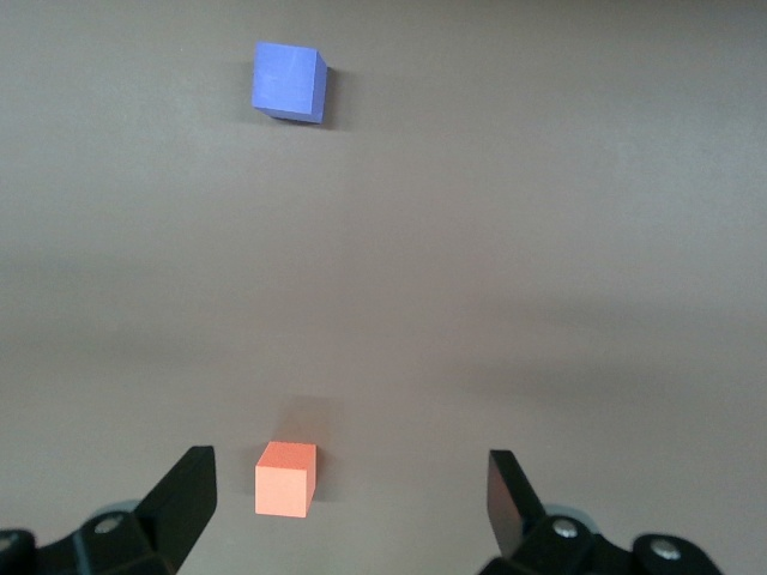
Is the gap between the fingertips and the orange block located at <285, 467> smaller than 100 centimetres?
a. No
b. Yes
b.
Find the gripper displacement, left-right and up-down in the camera view, that aligns it with the blue block located at <289, 72>.
a. 8 centimetres to the left, 23 centimetres up
b. 8 centimetres to the right, 23 centimetres down
c. 8 centimetres to the left, 23 centimetres down
d. 8 centimetres to the right, 23 centimetres up
a.
How far is the blue block located at <289, 72> in front of your fingers, counting only the gripper's forward direction?
a. 18 centimetres
b. 51 centimetres
c. 30 centimetres
c.
